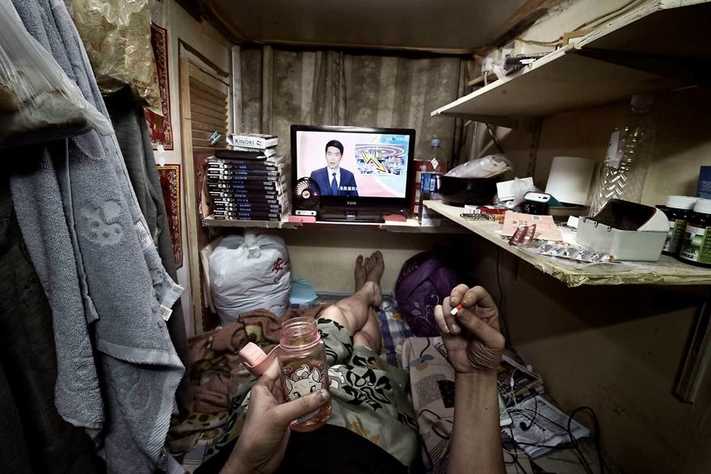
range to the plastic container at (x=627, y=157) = 33.0 inches
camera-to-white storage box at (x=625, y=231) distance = 22.7 inches
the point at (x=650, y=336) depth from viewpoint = 32.4 inches
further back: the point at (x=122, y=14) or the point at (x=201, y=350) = The point at (x=201, y=350)
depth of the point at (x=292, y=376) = 26.1 inches
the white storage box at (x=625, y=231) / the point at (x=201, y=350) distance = 49.5 inches
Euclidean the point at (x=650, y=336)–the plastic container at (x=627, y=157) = 16.5 inches
